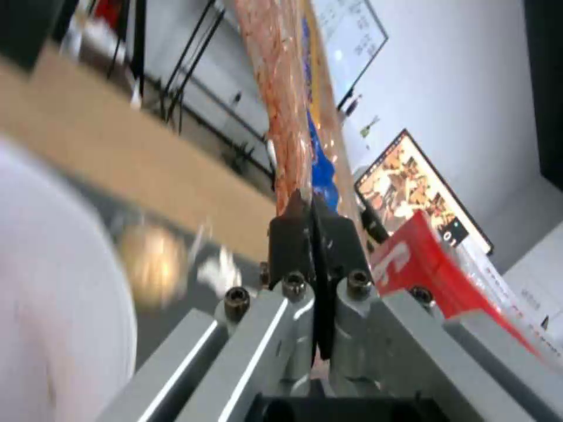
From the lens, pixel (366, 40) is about 301.8 centimetres away.
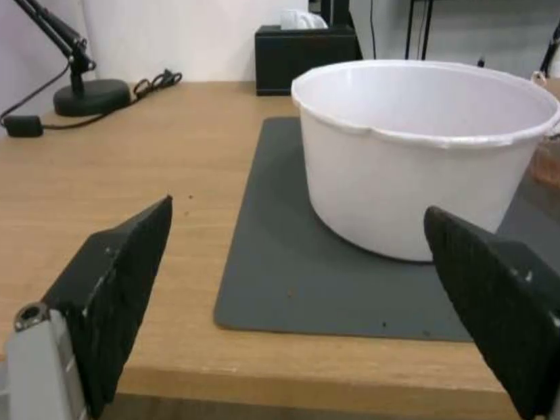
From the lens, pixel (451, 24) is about 277.5 centimetres away.
